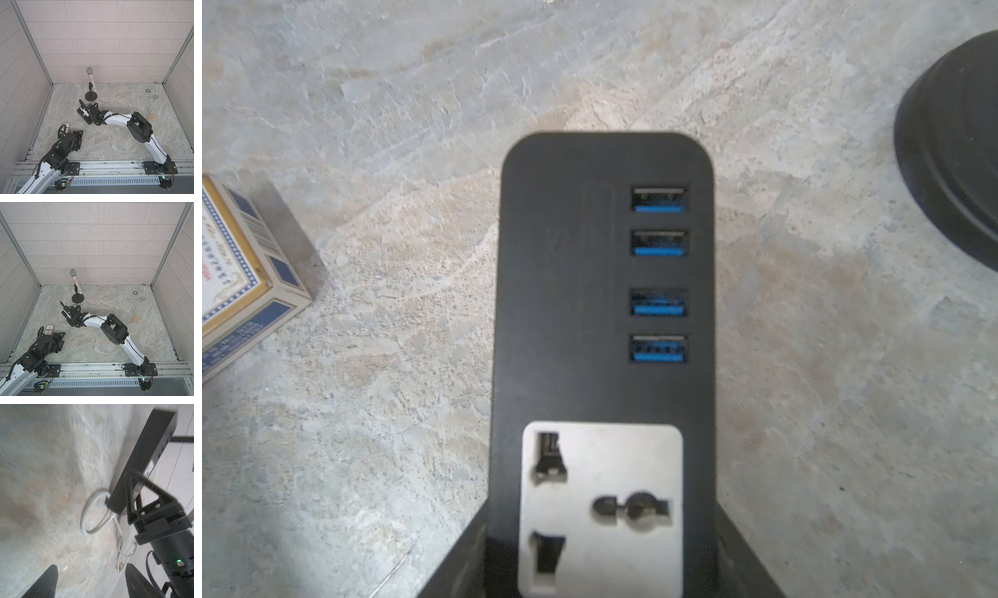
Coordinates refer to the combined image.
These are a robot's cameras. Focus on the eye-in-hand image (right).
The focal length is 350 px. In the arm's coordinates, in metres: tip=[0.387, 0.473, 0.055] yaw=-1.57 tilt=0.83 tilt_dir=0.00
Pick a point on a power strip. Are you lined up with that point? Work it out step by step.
Power strip: at (599, 281)
Spot straight below the gripper: (599, 510)
Error right in the image: about -0.001 m
Error up in the image: about 0.044 m
Image right, in the arm's axes = (cos(yaw), sin(yaw)) = (cos(-1.57), sin(-1.57)) = (0.001, -1.000)
Image up, in the arm's axes = (-sin(yaw), cos(yaw)) = (1.000, 0.001)
Move = error right * image right + error up * image up = -0.001 * (0.001, -1.000) + 0.044 * (1.000, 0.001) = (0.044, 0.001) m
Goal = tip + move = (0.387, 0.473) + (0.044, 0.001) = (0.431, 0.474) m
Length of the move = sqrt(0.044^2 + 0.001^2) = 0.044 m
Lined up (within 0.02 m)? 0.044 >= 0.02, so no
